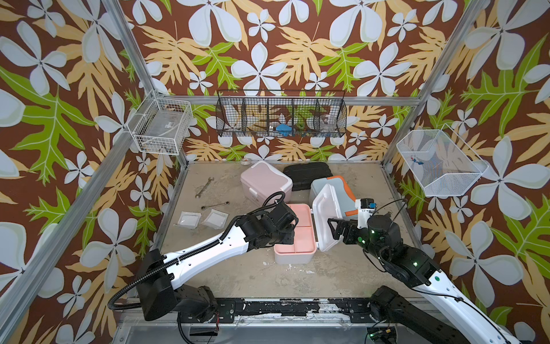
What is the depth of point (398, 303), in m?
0.631
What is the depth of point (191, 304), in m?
0.566
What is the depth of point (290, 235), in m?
0.672
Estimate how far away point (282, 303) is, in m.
0.786
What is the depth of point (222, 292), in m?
0.805
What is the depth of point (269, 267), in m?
0.862
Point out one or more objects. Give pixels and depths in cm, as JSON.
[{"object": "black base rail", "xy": [226, 310], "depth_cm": 76.0}, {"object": "small steel wrench", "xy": [203, 208], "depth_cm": 103.7}, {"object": "large steel wrench", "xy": [197, 196], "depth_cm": 108.3}, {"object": "black plastic case", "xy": [301, 179], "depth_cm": 98.2}]
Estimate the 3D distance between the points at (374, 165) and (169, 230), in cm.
116.6
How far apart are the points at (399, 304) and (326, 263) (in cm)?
29.6
